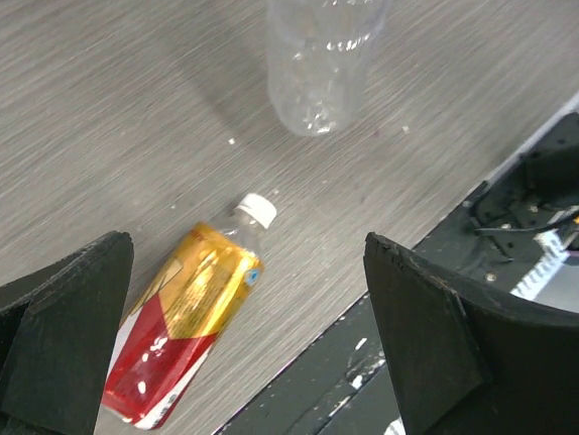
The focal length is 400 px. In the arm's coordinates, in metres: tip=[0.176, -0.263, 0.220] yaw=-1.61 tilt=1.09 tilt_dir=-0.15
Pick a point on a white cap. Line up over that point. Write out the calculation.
White cap: pixel (254, 205)
Spot straight below the gripper: (205, 258)
Offset right in the image ≈ 0.039 m
Offset up in the image ≈ 0.044 m
Image right, in the arm's axes = (cos(yaw), sin(yaw)) = (cos(-1.61), sin(-1.61)) = (-0.039, -0.999)
Image up, in the arm's axes = (-sin(yaw), cos(yaw)) = (0.999, -0.039)
Move = offset right · image right + offset up · image up = 0.039 · (-0.039, -0.999) + 0.044 · (0.999, -0.039) = (0.042, -0.041) m
Goal = tip + move = (0.176, -0.263) + (0.042, -0.041) = (0.218, -0.304) m
Length of the move = √(0.042² + (-0.041)²) = 0.059 m
Already lined up (within 0.02 m)? 0.059 ≥ 0.02, so no
